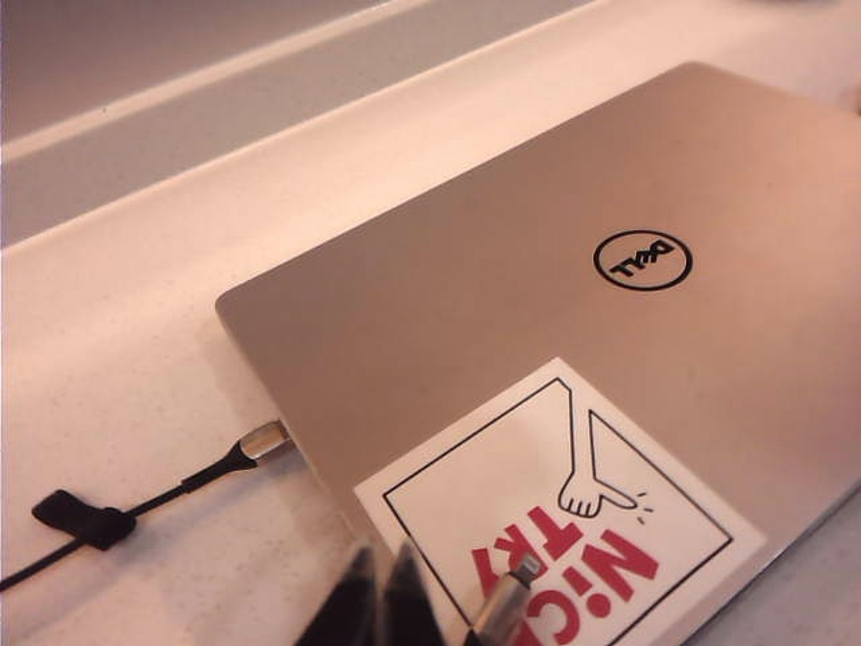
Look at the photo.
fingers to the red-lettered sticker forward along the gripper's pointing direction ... 0.066 meters.
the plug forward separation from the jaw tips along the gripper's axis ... 0.119 meters.
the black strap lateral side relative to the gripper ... Left.
